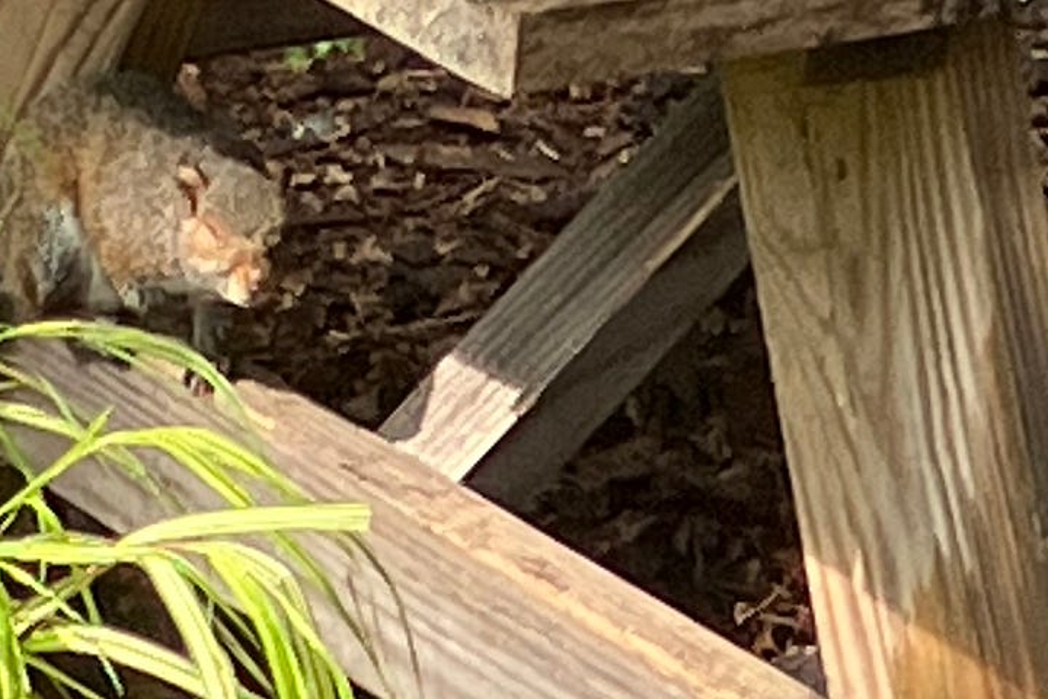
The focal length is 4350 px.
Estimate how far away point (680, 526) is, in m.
3.03
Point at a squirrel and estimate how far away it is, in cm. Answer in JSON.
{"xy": [53, 208], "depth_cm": 228.8}
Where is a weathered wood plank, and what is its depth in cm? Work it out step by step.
Location: (577, 315)
Edges: (446, 474), (721, 96)
Size in the image = sqrt((721 - 446)^2 + (474 - 96)^2) = 467 px
True size: about 25.8 cm
Depth = focal length * true size / size in the image = 4350 * 25.8 / 467 = 240.3 cm
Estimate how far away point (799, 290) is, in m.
1.99
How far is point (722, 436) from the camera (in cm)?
315.2
